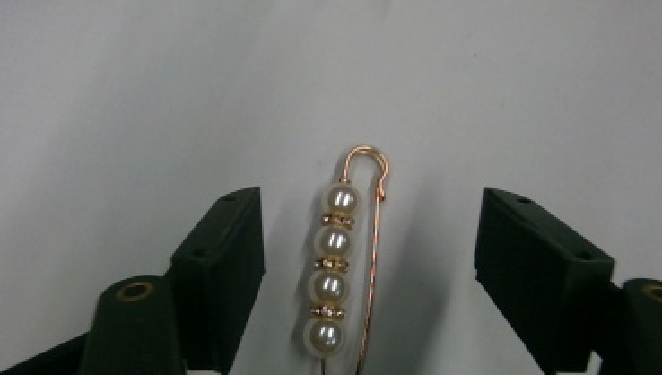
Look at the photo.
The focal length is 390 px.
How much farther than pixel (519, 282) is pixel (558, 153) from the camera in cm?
around 6.1 centimetres
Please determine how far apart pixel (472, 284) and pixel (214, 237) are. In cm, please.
around 8.7 centimetres
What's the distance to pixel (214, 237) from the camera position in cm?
around 7.2 centimetres
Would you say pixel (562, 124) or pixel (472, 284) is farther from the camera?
pixel (562, 124)
